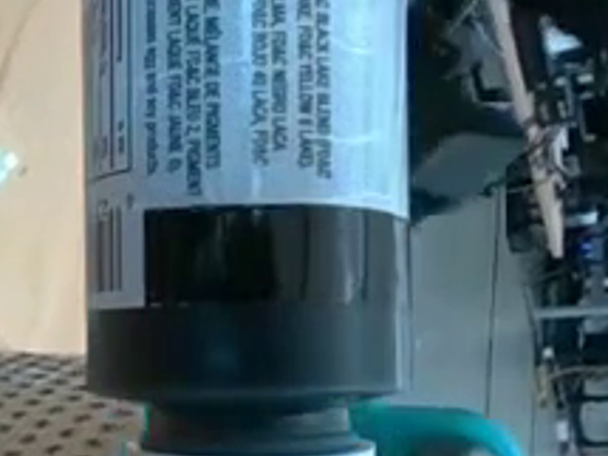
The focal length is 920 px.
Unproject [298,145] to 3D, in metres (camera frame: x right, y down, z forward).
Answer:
(-0.001, -0.008, 0.090)

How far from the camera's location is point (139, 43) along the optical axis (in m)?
0.092

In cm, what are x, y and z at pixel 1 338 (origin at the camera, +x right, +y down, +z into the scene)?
(-14.3, 5.1, 41.7)

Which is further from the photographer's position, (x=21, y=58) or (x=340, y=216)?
(x=21, y=58)

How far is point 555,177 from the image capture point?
305.8 centimetres

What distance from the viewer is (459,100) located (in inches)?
7.78

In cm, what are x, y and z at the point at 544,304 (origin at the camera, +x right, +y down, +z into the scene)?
(132.1, 44.6, 541.2)

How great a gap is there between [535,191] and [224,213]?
3.020m

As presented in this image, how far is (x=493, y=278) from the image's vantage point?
524.3 centimetres

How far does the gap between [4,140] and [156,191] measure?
1.225 ft

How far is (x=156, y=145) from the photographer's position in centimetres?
9.0

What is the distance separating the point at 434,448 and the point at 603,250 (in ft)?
16.790

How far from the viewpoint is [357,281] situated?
92 millimetres

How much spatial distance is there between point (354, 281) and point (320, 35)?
0.024m

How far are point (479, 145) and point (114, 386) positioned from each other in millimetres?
127

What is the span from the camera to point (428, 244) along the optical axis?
443.3 cm

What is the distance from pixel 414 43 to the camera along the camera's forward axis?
0.659 feet

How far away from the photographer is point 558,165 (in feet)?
10.201

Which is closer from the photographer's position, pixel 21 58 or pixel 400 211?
pixel 400 211
